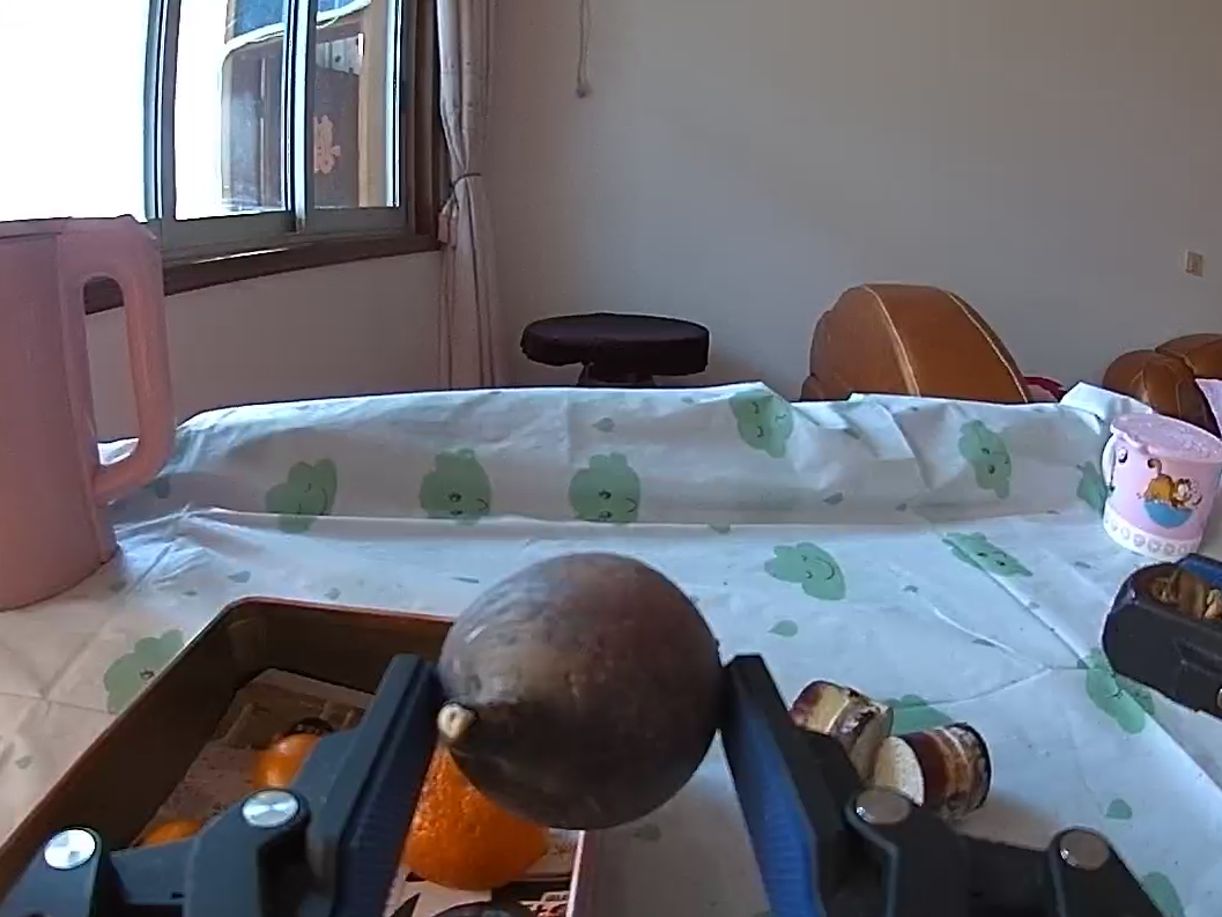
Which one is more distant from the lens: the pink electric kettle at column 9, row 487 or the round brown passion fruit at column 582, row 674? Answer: It would be the pink electric kettle.
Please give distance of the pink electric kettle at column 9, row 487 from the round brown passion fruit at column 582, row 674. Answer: The distance is about 371 millimetres.
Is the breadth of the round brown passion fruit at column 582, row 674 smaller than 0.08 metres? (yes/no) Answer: yes
